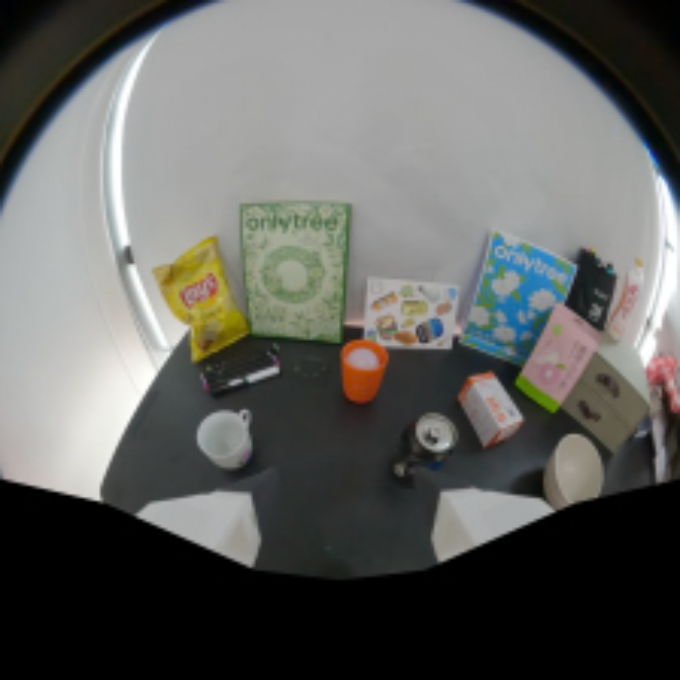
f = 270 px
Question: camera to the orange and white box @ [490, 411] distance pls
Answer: Approximately 0.37 m

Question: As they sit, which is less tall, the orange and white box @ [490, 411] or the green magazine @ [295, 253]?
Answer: The orange and white box

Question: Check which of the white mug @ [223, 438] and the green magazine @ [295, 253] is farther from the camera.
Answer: The green magazine

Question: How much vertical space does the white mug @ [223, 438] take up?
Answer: Approximately 0.07 m

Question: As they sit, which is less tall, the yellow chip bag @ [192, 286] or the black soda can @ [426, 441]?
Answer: The black soda can

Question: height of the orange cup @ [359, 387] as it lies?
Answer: Approximately 0.08 m

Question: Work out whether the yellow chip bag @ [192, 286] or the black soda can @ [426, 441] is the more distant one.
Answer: The yellow chip bag

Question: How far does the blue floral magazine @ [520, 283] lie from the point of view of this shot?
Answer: Approximately 0.44 m

